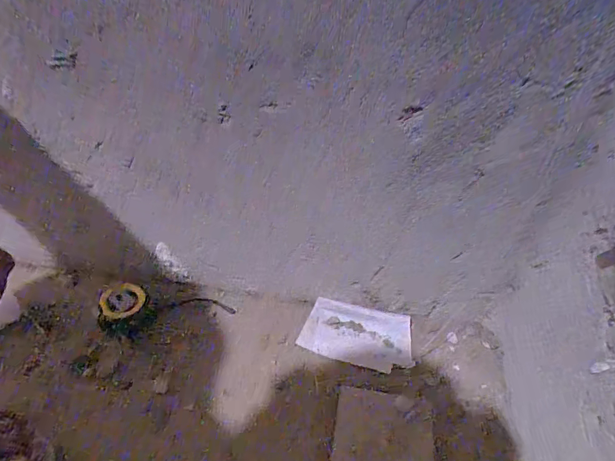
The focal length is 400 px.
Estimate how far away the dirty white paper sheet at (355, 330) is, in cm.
54.1
